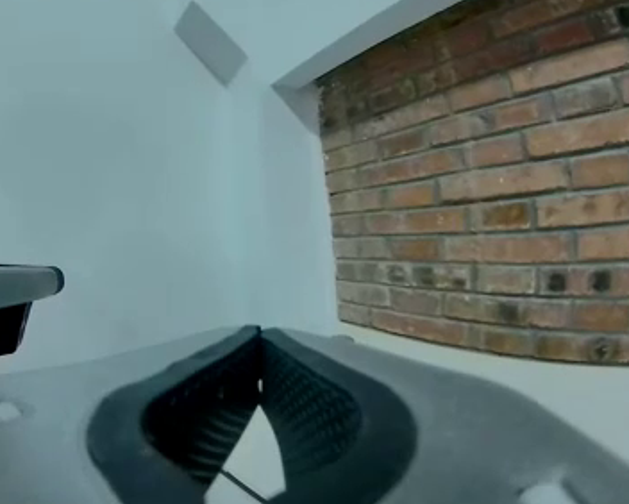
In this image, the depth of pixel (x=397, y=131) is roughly 580 mm.
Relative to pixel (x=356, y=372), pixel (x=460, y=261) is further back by 464 mm.
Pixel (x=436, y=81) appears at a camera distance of 491 mm.
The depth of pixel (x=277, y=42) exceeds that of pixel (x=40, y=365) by 157 mm.
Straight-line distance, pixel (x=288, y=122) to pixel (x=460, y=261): 528 mm.
